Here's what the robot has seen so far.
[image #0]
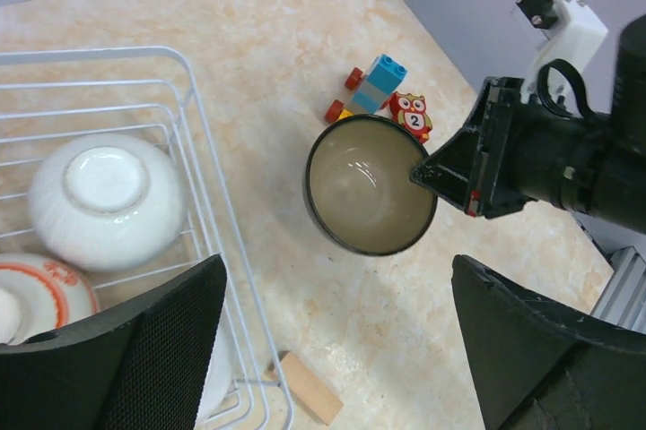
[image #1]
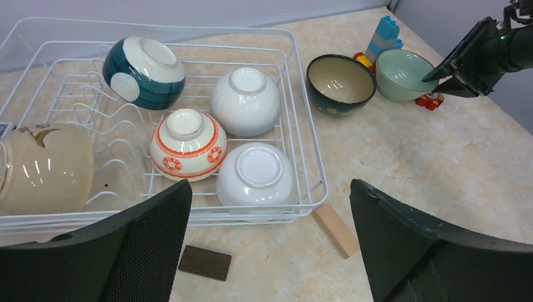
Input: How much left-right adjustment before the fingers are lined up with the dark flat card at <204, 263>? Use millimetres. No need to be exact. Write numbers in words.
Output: eighty-two millimetres to the left
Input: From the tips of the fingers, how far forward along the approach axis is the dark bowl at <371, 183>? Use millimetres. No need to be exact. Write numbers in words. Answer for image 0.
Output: one hundred eighty-nine millimetres
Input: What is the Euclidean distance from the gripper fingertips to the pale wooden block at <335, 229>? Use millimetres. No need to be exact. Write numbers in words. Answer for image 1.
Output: two hundred fifty-eight millimetres
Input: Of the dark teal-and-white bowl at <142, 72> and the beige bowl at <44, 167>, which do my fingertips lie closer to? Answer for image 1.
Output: the beige bowl
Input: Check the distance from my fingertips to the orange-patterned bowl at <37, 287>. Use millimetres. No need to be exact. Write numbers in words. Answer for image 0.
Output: two hundred thirty-seven millimetres
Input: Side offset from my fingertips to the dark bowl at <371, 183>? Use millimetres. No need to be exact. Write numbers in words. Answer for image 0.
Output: thirty-one millimetres to the right
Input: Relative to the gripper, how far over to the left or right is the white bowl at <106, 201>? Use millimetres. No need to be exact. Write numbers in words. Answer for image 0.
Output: one hundred sixty-eight millimetres to the left
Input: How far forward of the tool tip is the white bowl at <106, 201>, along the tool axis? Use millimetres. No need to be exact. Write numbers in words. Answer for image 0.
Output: one hundred five millimetres
